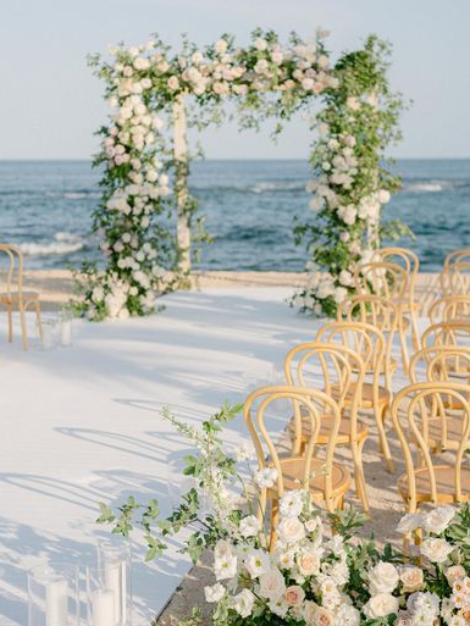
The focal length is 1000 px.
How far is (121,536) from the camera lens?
4296mm

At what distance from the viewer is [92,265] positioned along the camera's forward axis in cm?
1005

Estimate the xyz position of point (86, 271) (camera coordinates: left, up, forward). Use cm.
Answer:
(148, 41, 993)

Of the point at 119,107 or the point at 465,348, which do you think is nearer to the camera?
the point at 465,348

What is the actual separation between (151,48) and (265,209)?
2687 cm

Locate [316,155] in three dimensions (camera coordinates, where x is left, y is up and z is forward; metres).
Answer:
(-0.79, 1.52, 9.62)

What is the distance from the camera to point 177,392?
693 cm

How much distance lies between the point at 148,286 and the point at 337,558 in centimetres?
690

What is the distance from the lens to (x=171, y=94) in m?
10.1

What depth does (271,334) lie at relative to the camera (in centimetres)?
913

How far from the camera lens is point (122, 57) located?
9.89 metres

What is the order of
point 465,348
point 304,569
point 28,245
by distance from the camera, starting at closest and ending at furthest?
point 304,569, point 465,348, point 28,245

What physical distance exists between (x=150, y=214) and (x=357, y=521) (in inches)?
277

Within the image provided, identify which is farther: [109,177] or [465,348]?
[109,177]

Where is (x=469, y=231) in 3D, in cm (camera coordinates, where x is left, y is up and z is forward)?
(-727, 254, 3094)

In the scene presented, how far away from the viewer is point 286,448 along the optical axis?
18.5 feet

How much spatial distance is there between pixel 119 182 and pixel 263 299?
7.37ft

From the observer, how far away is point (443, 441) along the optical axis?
14.8 feet

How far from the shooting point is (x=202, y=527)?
4453 mm

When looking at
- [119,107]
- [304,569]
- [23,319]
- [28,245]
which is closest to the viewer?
[304,569]

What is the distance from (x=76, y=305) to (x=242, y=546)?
6889mm

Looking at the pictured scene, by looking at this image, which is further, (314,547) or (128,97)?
(128,97)

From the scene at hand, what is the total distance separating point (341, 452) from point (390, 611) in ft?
8.09
